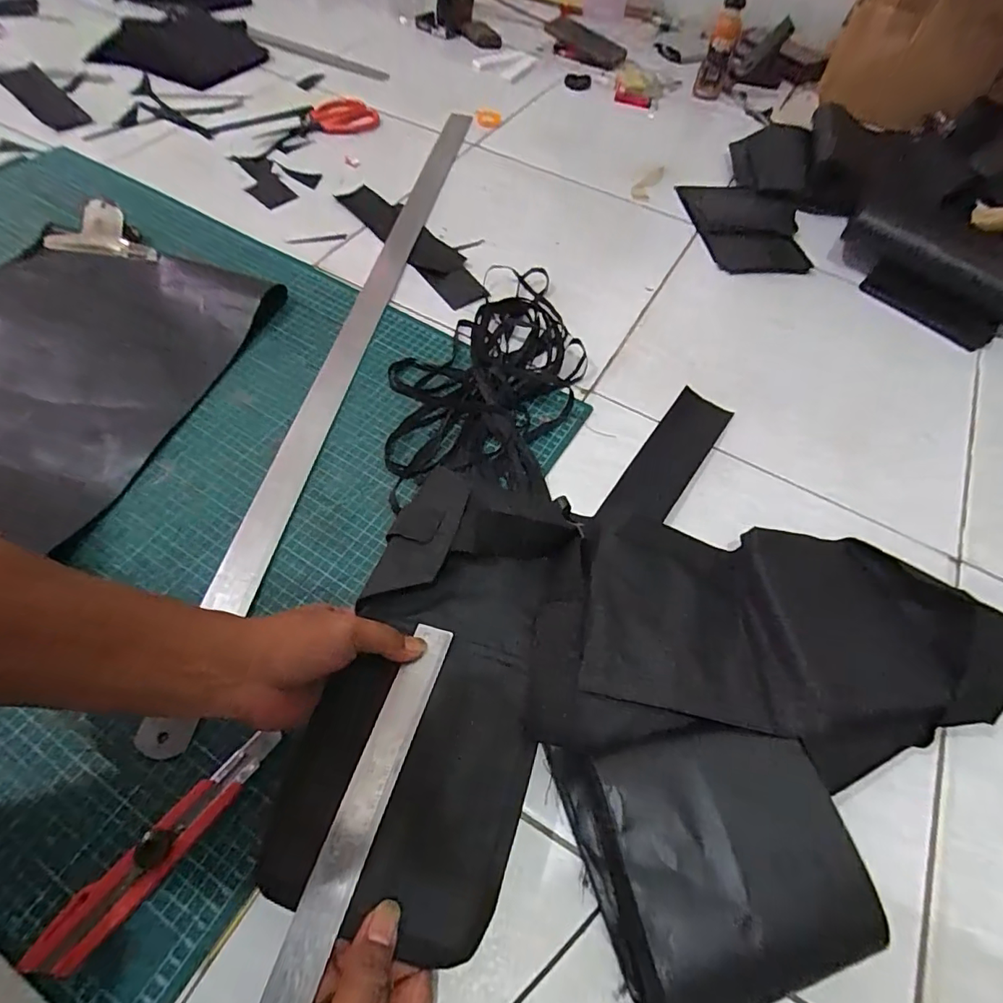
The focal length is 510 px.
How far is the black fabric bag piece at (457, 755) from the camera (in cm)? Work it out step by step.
Edges: (504, 490), (350, 939)
Physical span across the line of sight ≈ 34.3 cm
Span in the image = sqrt((504 - 350)^2 + (939 - 490)^2) = 475 px
Depth = focal length * physical span / span in the image = 510 * 34.3 / 475 = 36.8 cm
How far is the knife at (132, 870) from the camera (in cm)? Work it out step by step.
Edges: (32, 974), (274, 733)
Physical span across the line of sight ≈ 22.4 cm
Span in the image = sqrt((274 - 32)^2 + (974 - 733)^2) = 342 px
Depth = focal length * physical span / span in the image = 510 * 22.4 / 342 = 33.4 cm
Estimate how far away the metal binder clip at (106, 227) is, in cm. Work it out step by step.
Edges: (42, 240), (157, 252)
Physical span across the line of sight ≈ 14.3 cm
Span in the image = sqrt((157 - 42)^2 + (252 - 240)^2) = 116 px
Depth = focal length * physical span / span in the image = 510 * 14.3 / 116 = 62.9 cm
